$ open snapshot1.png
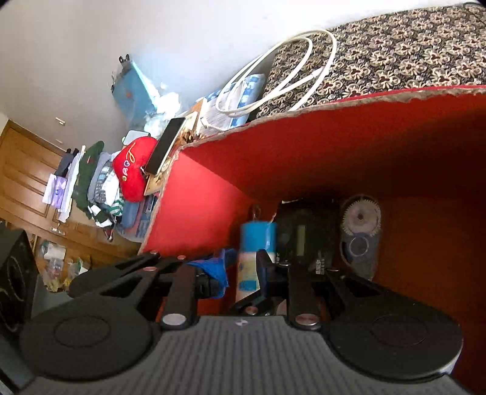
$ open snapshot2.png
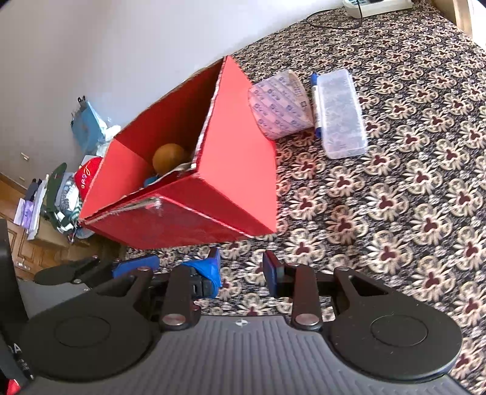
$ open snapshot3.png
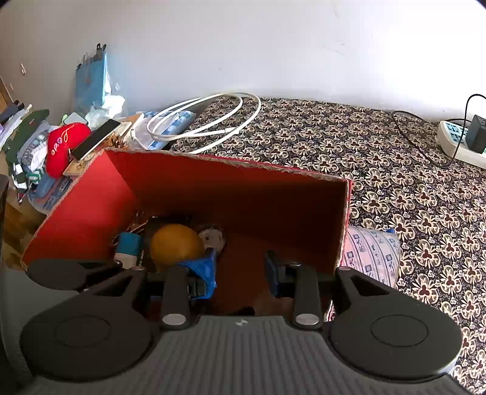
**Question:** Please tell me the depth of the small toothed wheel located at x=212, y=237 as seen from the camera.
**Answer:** 0.278 m.

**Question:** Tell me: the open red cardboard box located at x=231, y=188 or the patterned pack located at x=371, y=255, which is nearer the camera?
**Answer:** The patterned pack.

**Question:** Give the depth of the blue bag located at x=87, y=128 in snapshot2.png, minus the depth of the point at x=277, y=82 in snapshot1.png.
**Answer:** 0.397 m.

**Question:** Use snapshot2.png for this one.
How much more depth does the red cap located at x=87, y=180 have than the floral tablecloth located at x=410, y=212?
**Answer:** 0.506 m.

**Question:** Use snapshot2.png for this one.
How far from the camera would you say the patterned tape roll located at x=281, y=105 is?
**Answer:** 0.240 m.

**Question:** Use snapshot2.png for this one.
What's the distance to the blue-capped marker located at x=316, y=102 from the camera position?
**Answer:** 0.273 m.

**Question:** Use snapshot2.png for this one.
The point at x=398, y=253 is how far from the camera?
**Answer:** 0.162 m.

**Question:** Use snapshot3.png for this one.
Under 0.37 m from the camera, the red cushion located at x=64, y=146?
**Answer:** No.

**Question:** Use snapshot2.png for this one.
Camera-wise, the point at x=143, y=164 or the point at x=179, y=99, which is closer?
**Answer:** The point at x=179, y=99.

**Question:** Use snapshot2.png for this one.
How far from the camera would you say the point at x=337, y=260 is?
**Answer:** 0.194 m.

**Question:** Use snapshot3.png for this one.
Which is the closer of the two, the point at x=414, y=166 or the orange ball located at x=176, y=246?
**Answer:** The orange ball located at x=176, y=246.

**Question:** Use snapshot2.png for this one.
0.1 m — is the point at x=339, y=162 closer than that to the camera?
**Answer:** No.

